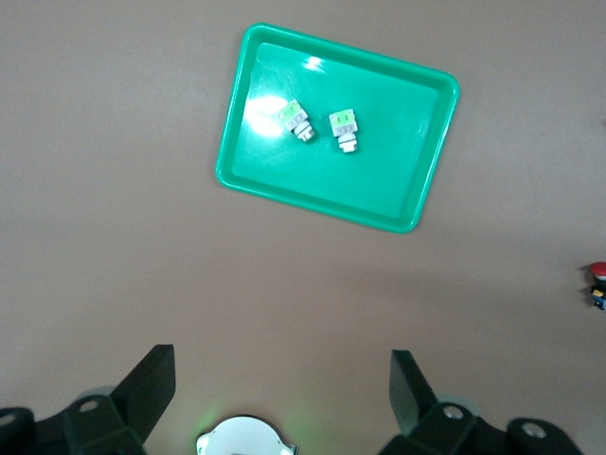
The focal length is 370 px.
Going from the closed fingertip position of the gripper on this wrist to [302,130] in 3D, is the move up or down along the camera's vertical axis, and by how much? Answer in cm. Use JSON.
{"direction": "up", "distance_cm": 21.8}

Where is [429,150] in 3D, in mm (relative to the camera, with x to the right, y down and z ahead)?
(194, -128, 575)

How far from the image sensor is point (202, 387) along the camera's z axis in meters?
0.692

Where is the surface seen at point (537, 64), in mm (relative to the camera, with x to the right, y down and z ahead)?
(357, -257, 561)

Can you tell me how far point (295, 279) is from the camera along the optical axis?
2.113 feet

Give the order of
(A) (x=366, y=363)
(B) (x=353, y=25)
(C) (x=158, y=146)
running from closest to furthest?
(B) (x=353, y=25) → (C) (x=158, y=146) → (A) (x=366, y=363)

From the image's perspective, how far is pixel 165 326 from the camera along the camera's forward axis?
670 mm

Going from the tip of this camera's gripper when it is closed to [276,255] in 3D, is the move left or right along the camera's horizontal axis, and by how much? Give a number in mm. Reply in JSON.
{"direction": "left", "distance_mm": 40}

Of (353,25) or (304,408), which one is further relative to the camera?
(304,408)

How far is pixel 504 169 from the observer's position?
0.595m

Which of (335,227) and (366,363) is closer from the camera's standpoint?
(335,227)

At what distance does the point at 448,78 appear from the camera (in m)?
0.544

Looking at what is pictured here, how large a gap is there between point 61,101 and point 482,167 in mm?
696

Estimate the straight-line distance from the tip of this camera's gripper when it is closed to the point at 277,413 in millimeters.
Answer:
608

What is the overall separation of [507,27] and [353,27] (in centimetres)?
23.2

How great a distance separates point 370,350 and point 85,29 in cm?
71.2

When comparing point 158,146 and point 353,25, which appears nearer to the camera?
point 353,25

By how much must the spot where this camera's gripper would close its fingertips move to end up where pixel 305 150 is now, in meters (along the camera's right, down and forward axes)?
(0.009, -0.195, 0.435)

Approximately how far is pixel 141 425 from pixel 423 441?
0.301 feet

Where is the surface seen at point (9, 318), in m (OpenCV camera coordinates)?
(-0.549, 0.160, 0.676)

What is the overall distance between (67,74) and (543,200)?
0.803 meters

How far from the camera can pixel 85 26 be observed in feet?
1.868

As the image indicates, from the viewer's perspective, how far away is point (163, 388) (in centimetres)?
14.0

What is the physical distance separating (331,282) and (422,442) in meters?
0.558

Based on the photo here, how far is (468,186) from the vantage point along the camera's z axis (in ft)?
1.978

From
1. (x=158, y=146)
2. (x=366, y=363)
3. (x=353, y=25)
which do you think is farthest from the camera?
(x=366, y=363)

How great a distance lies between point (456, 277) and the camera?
2.084 feet
